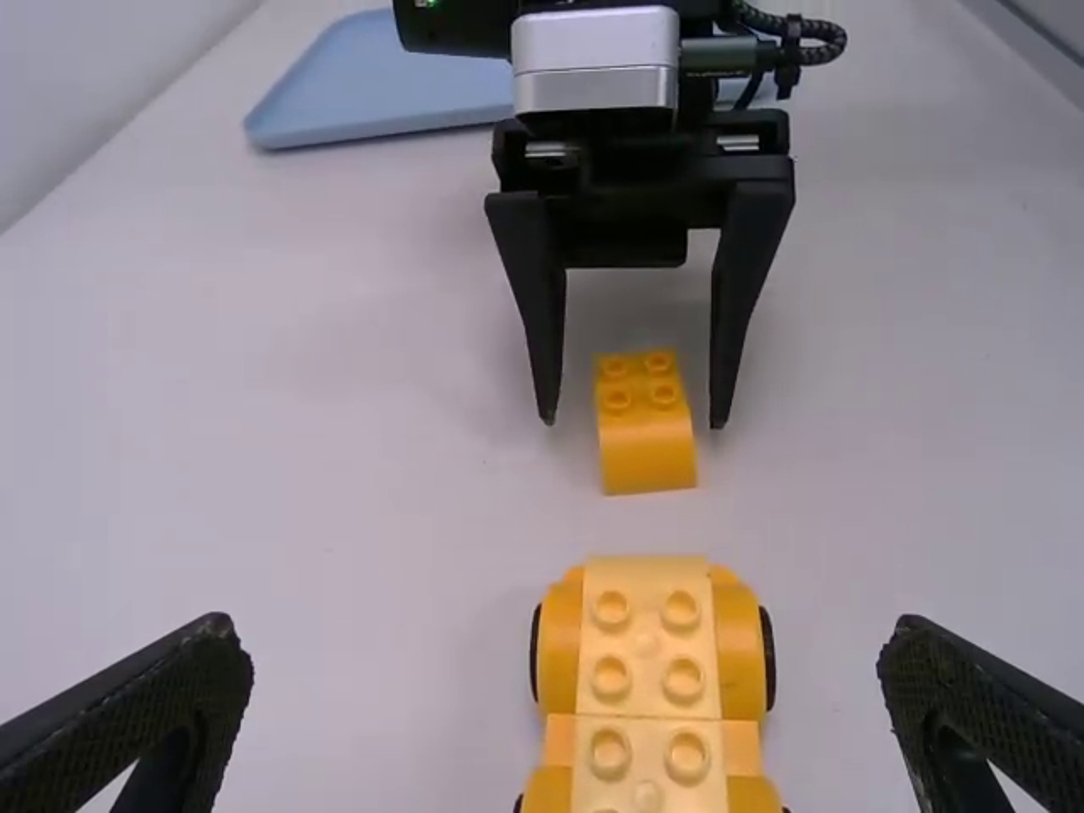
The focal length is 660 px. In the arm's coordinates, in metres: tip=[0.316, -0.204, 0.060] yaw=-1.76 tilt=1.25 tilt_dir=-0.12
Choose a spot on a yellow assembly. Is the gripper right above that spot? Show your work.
Yellow assembly: pixel (652, 656)
Where the gripper would land: (611, 772)
Offset right in the picture ~ 0.011 m
Offset up in the picture ~ 0.024 m
Picture right, in the arm's axes = (cos(yaw), sin(yaw)) = (cos(-1.76), sin(-1.76)) = (-0.188, -0.982)
Picture up, in the arm's axes = (-sin(yaw), cos(yaw)) = (0.982, -0.188)
Move = offset right * picture right + offset up * picture up = 0.011 * (-0.188, -0.982) + 0.024 * (0.982, -0.188) = (0.021, -0.015) m
Target = tip + move = (0.316, -0.204) + (0.021, -0.015) = (0.337, -0.219) m
Distance to move = sqrt(0.021**2 + (-0.015)**2) = 0.026 m
Lined up (within 0.02 m)? 0.026 >= 0.02, so no
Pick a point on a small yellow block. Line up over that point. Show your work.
Small yellow block: pixel (641, 407)
Where the gripper would land: (611, 772)
Offset right in the picture ~ 0.015 m
Offset up in the picture ~ 0.119 m
Picture right, in the arm's axes = (cos(yaw), sin(yaw)) = (cos(-1.76), sin(-1.76)) = (-0.188, -0.982)
Picture up, in the arm's axes = (-sin(yaw), cos(yaw)) = (0.982, -0.188)
Move = offset right * picture right + offset up * picture up = 0.015 * (-0.188, -0.982) + 0.119 * (0.982, -0.188) = (0.114, -0.037) m
Target = tip + move = (0.316, -0.204) + (0.114, -0.037) = (0.430, -0.241) m
Distance to move = sqrt(0.114**2 + (-0.037)**2) = 0.120 m
Lined up already (within 0.02 m)? 0.120 >= 0.02, so no
